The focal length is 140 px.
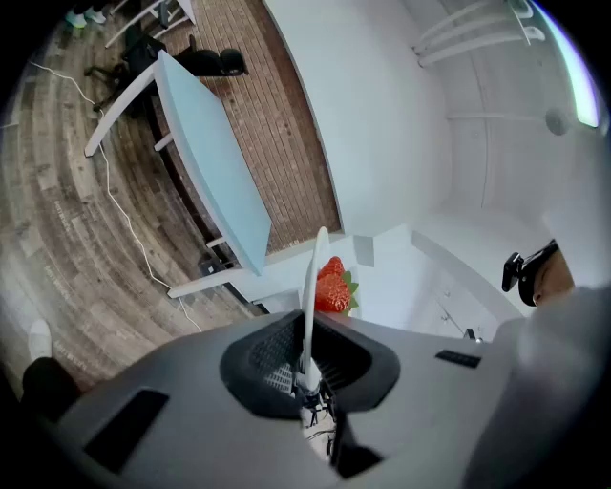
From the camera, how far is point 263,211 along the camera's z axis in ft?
3.42

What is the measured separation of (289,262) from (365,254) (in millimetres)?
746

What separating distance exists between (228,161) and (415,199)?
5.508 ft

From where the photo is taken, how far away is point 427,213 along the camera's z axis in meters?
1.38

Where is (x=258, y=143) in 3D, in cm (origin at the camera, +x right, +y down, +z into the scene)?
(-33.9, -71.6, 89.3)

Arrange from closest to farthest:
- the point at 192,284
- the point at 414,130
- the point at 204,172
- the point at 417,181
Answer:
the point at 204,172 < the point at 192,284 < the point at 414,130 < the point at 417,181

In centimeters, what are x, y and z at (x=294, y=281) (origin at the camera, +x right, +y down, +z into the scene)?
(-11.2, 40.4, 147.0)

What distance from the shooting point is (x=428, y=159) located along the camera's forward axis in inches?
41.71

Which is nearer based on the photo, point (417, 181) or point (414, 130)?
point (414, 130)

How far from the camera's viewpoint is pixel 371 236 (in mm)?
1222

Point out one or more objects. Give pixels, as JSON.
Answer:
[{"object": "strawberries", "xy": [330, 284]}, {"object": "plate", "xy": [312, 278]}]

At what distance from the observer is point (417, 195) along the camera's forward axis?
1246 mm

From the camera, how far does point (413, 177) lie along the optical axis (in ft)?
3.73

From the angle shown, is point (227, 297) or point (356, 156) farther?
point (227, 297)

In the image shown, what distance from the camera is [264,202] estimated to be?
113.9cm

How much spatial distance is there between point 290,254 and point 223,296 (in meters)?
0.80

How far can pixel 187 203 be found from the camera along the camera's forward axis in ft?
3.40

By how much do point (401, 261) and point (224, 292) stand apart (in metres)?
2.14
